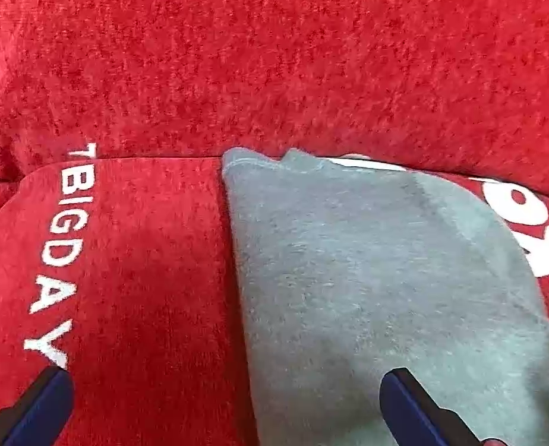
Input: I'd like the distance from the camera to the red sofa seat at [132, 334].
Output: Estimated at 19.5 cm.
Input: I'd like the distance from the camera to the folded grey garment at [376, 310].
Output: Estimated at 18.2 cm.
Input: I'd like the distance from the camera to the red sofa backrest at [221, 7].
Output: Estimated at 21.7 cm.
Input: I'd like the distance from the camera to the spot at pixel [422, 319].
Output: Estimated at 17.8 cm.
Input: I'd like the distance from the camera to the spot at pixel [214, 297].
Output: Estimated at 22.0 cm.
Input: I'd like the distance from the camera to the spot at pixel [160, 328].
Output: Estimated at 20.0 cm.
